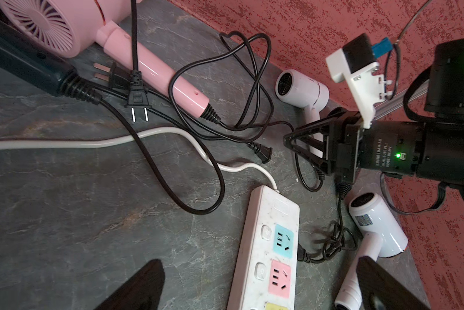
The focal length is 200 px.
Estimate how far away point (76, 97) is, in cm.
19.8
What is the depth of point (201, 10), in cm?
39.5
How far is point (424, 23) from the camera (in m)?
0.473
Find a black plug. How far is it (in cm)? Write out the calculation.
Location: (260, 149)
Edges: (256, 142), (270, 159)
Span in pixels = √((270 − 256)² + (159 − 142)²) = 22 px
Physical span ≈ 3.6 cm
Distance from the camera = focal length × physical span ÷ span in pixels = 200 × 3.6 ÷ 22 = 32.7 cm
